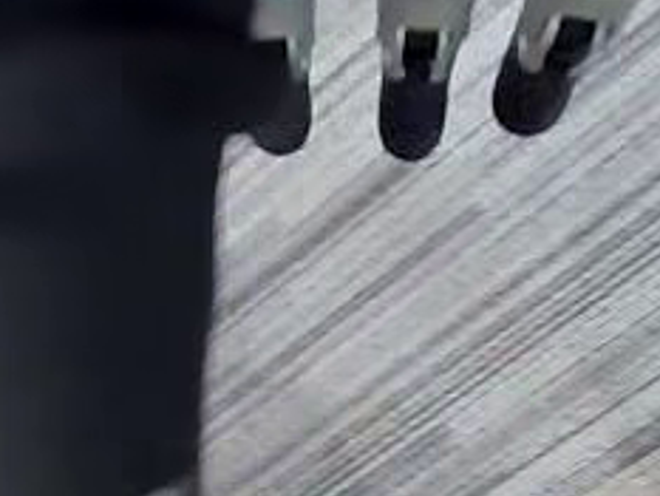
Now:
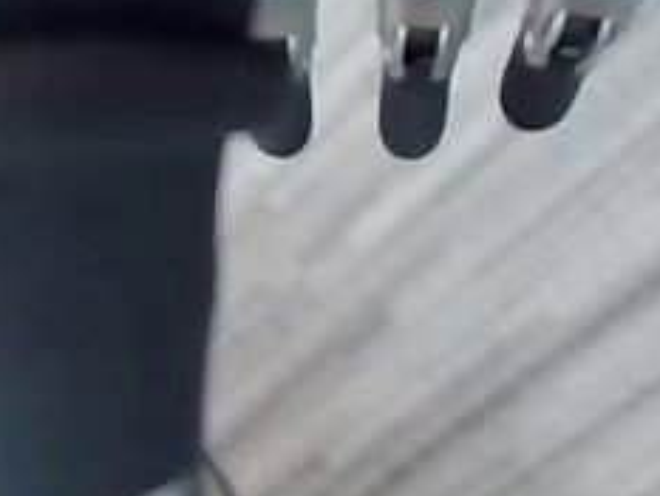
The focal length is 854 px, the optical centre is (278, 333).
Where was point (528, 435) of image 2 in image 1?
[262, 337]
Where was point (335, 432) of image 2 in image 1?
hidden
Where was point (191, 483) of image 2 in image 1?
on the gripper
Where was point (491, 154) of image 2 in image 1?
hidden
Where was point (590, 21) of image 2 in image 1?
on the gripper
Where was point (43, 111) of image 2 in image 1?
on the gripper
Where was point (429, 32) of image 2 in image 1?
on the gripper
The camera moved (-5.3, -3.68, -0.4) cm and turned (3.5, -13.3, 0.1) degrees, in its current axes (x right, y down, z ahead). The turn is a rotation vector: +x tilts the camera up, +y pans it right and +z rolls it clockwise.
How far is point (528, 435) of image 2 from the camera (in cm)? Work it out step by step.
Match in image 1: (262, 337)
Lens distortion: small
Corrected for the turn = (262, 337) rotated by (-3.5, 13.3, -0.1) degrees = (463, 390)
Disparity in x = 463 − 528 = -65 px
Pixels from centre = 463 − 278 = 185 px
Depth = (focal length × move right − pixels from centre × move ahead) / disparity = (854 × (-5.3) − 185 × (-0.4)) / (-65) = (-4526.2 − (-74)) / (-65) = -4452.2 / (-65) = 68.5 cm
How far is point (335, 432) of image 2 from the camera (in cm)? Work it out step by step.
Match in image 1: hidden, so can't triangulate
Depth ≈ 83.5 cm
